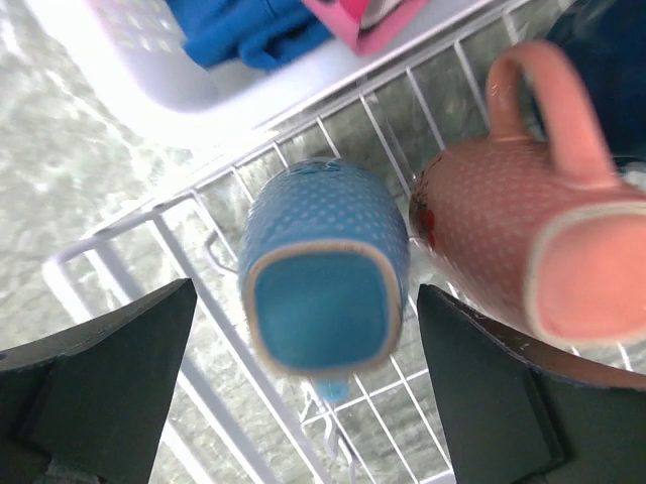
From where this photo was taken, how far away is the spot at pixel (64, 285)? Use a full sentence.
The camera is separated from the spot at pixel (64, 285) by 138 mm.
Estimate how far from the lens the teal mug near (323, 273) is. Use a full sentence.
The depth of the teal mug near (323, 273) is 123 mm.
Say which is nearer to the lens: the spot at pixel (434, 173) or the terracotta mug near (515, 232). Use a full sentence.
Between the spot at pixel (434, 173) and the terracotta mug near (515, 232), the lens is nearest to the terracotta mug near (515, 232).
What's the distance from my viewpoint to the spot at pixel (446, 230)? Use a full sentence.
The camera is separated from the spot at pixel (446, 230) by 169 mm.
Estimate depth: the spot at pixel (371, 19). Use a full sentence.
From the lens, the spot at pixel (371, 19) is about 133 mm away.
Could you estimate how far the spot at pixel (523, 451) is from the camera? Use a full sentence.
Judging by eye, the spot at pixel (523, 451) is 71 mm from the camera.
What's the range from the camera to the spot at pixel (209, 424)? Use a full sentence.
The spot at pixel (209, 424) sits 324 mm from the camera.
